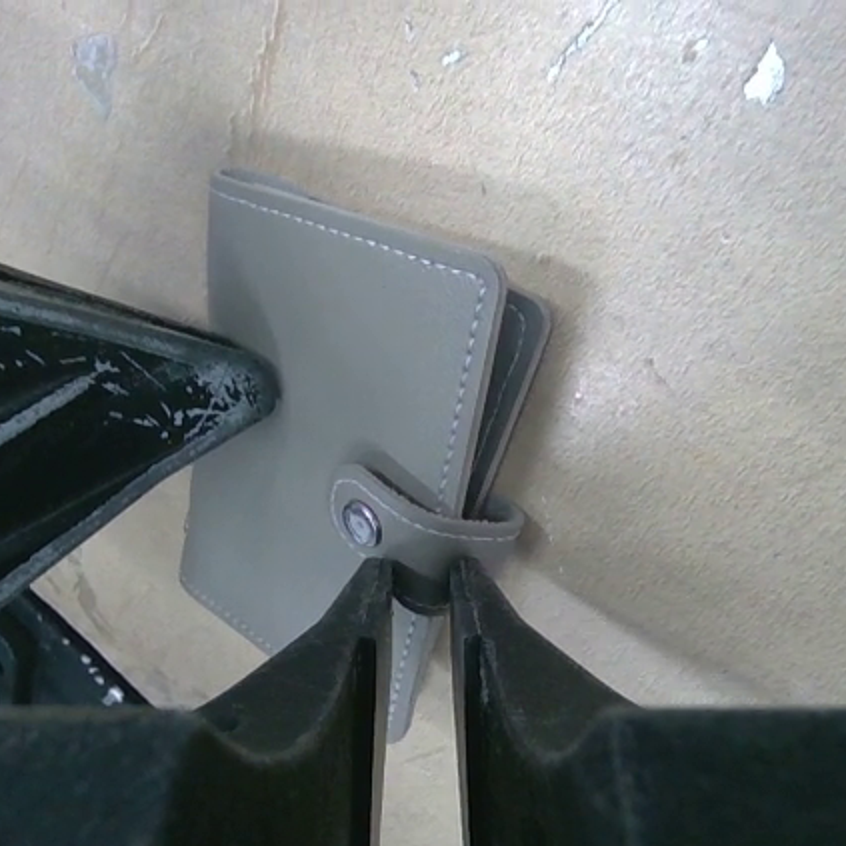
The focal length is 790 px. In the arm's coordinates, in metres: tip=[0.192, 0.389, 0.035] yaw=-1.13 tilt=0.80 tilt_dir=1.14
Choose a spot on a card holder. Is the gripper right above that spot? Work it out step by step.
Card holder: at (403, 349)
Spot straight below the gripper: (421, 574)
Error right in the picture ~ -0.005 m
Error up in the picture ~ 0.042 m
Picture right, in the arm's axes = (cos(yaw), sin(yaw)) = (cos(-1.13), sin(-1.13)) = (0.427, -0.904)
Picture up, in the arm's axes = (-sin(yaw), cos(yaw)) = (0.904, 0.427)
Move = error right * picture right + error up * picture up = -0.005 * (0.427, -0.904) + 0.042 * (0.904, 0.427) = (0.036, 0.022) m
New position = tip + move = (0.192, 0.389) + (0.036, 0.022) = (0.228, 0.411) m
Distance to move = sqrt(0.036**2 + 0.022**2) = 0.042 m
Lined up (within 0.02 m)? 0.042 >= 0.02, so no
